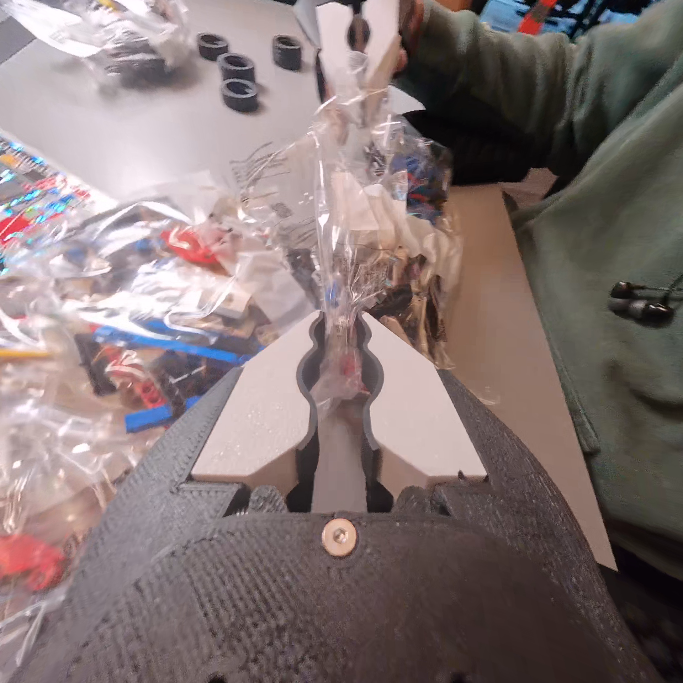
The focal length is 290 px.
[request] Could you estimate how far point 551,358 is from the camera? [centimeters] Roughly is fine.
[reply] roughly 24 cm
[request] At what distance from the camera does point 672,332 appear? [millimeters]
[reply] roughly 181 mm
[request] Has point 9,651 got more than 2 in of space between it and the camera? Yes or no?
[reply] yes
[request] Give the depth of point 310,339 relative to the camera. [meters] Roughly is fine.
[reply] roughly 0.11 m
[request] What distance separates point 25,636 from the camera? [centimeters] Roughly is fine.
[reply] roughly 10 cm
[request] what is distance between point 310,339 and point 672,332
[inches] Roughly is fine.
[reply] roughly 9 in
